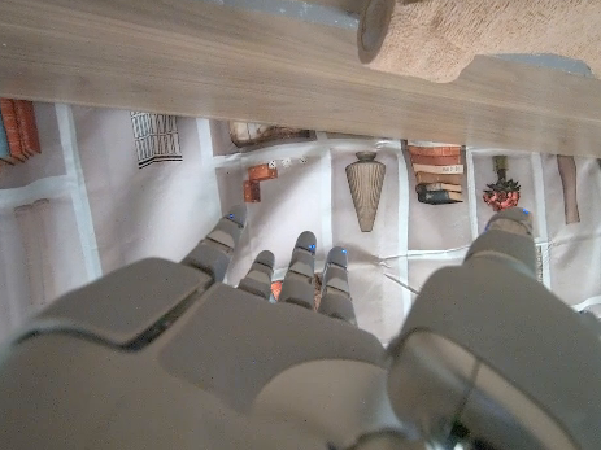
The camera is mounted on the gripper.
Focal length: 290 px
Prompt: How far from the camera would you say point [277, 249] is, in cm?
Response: 48.7 centimeters

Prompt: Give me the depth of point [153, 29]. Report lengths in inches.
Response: 10.2 inches

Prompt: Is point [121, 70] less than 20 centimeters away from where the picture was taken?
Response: no

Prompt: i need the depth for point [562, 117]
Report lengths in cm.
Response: 41.4 centimeters

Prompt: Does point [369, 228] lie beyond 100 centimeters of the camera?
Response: no

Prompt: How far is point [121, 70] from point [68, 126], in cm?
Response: 16.0 centimeters

